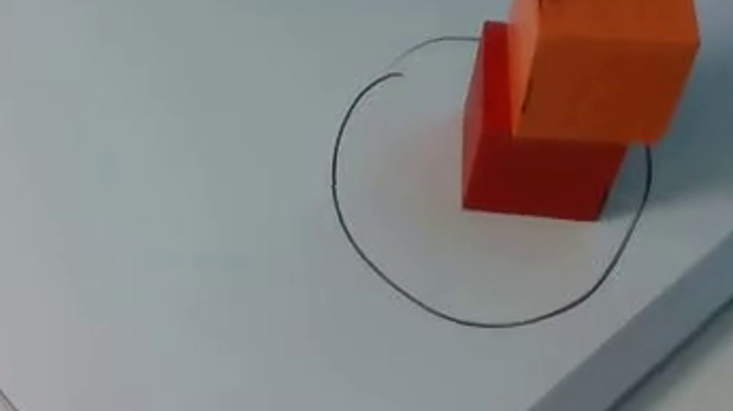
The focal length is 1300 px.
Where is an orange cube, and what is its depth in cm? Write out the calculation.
Location: (606, 18)
Edges: (514, 33), (697, 33)
Apparent span = 697 - 514 = 183 px
Physical span ≈ 5.8 cm
Depth = focal length × physical span / apparent span = 1300 × 5.8 / 183 = 41.2 cm
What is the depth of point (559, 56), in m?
0.41
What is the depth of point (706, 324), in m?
0.46
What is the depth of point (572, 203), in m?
0.47
